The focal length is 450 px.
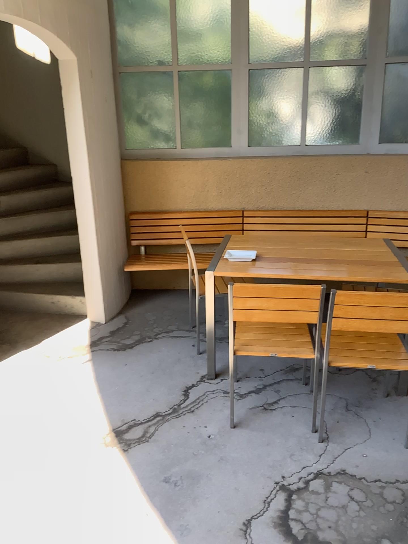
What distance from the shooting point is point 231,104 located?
4074mm

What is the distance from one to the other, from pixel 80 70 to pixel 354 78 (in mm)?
2283

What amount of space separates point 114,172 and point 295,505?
282 cm

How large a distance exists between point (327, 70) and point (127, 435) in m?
3.34

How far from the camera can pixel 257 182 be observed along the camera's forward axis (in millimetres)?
4125

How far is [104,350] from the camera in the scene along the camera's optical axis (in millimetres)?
3301

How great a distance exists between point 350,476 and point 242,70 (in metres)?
3.31

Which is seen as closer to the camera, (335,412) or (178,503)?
(178,503)

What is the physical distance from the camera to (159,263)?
3.92 meters

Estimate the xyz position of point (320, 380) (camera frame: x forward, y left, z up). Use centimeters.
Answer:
(222, -58, -56)

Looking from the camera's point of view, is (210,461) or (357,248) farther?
(357,248)

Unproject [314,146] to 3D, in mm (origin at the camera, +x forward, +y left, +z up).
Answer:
(4102, -1009, 1081)

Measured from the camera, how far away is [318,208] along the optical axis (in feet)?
13.4

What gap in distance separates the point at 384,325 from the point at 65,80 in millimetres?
2598

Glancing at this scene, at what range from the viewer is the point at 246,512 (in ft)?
6.27

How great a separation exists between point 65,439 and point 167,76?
3.11 metres

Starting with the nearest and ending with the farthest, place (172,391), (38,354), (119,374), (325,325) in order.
1. (325,325)
2. (172,391)
3. (119,374)
4. (38,354)

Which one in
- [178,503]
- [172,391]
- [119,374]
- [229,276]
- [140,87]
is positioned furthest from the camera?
[140,87]

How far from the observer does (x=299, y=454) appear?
7.31 feet

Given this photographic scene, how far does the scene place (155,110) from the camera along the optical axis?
13.5 feet

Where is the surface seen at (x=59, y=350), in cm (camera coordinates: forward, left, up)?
(329, 104, -61)

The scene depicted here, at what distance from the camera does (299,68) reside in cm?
394
